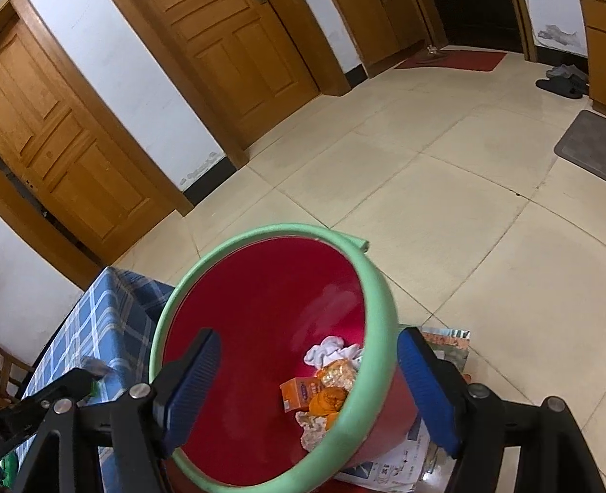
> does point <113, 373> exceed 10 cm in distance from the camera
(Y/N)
Y
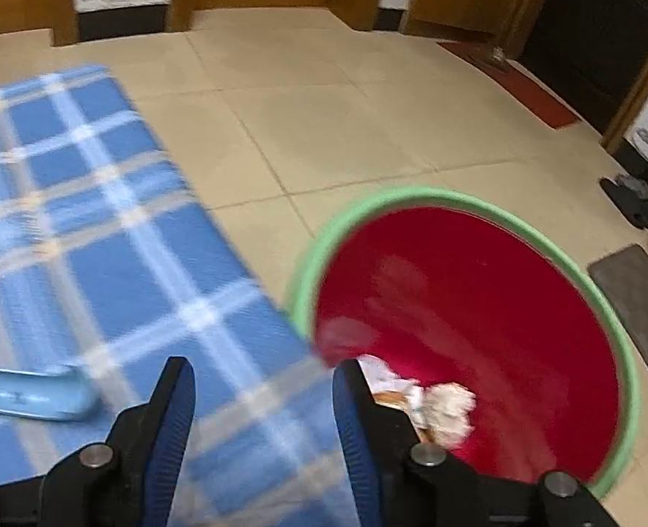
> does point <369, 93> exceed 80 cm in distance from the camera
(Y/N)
Y
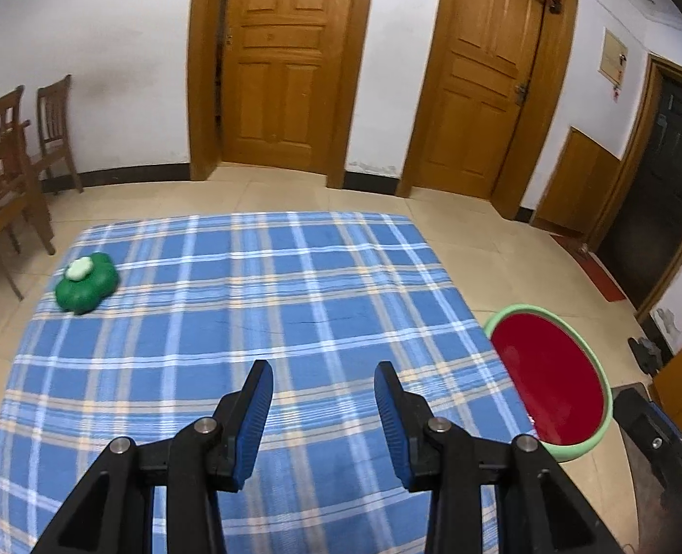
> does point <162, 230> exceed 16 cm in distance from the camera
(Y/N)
Y
